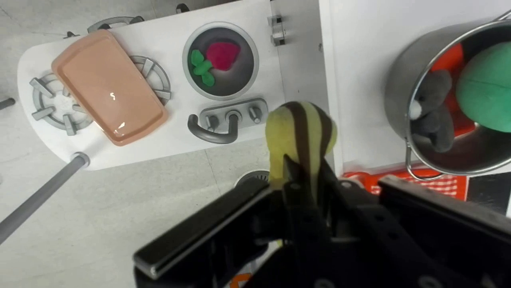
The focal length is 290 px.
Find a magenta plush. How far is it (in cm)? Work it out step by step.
Position in the image: (223, 55)
Opposite edges: (196, 75), (228, 42)
Size in pixels = sqrt((228 - 196)^2 + (75 - 42)^2) = 46 px
Physical size: about 10.1 cm
Distance from the camera = focal length * physical size / size in pixels = 290 * 10.1 / 46 = 63.7 cm
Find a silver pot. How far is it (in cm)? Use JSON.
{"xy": [401, 91], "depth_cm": 23.4}
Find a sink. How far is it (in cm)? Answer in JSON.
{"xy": [241, 79], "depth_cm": 65.9}
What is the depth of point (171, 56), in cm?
62.5
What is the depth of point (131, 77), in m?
0.617
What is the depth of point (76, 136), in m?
0.696
